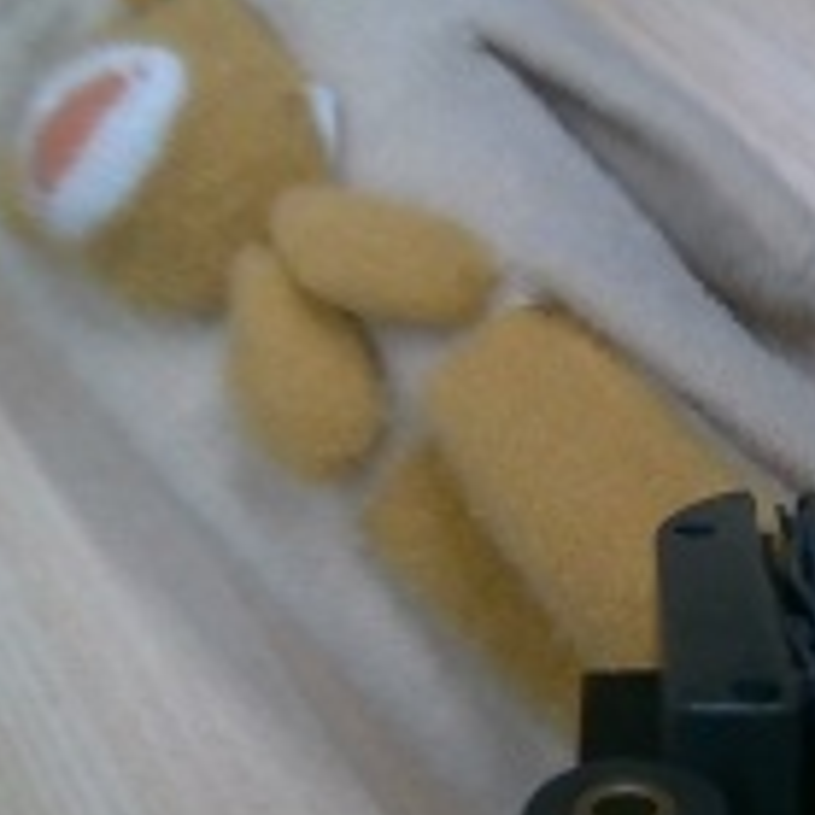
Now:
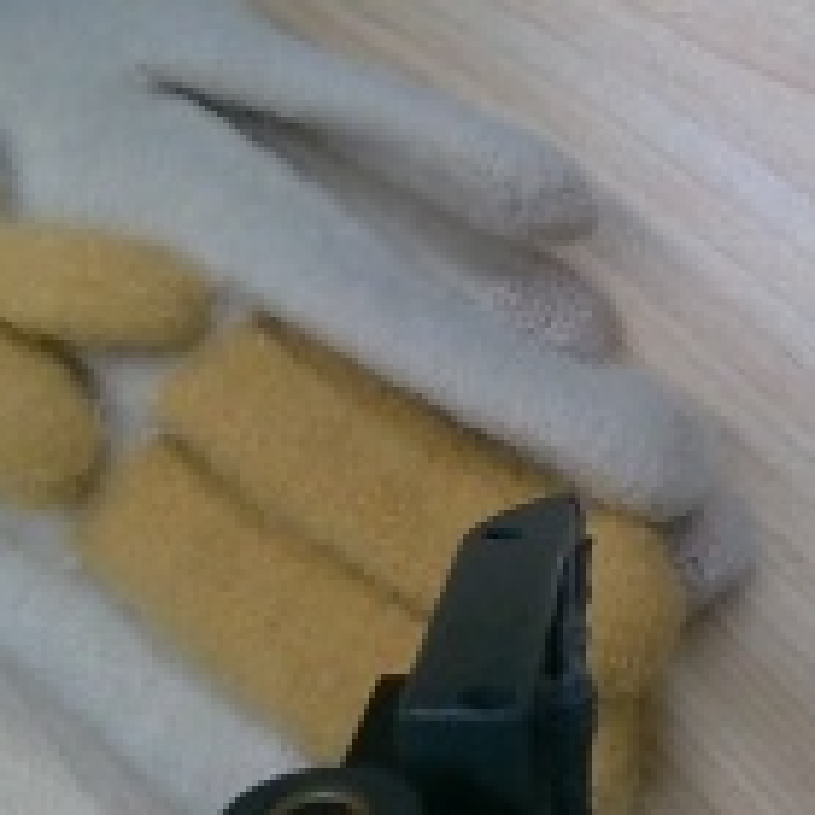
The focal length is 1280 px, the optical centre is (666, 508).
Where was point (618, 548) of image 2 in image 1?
out of view
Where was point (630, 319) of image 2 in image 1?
out of view
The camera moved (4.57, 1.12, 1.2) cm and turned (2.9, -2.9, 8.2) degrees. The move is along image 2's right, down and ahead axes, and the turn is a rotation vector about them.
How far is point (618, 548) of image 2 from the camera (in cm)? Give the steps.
In image 1: out of view, so can't triangulate
Estimated depth: about 15.2 cm
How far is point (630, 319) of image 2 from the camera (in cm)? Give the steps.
In image 1: out of view, so can't triangulate
Estimated depth: about 18.4 cm
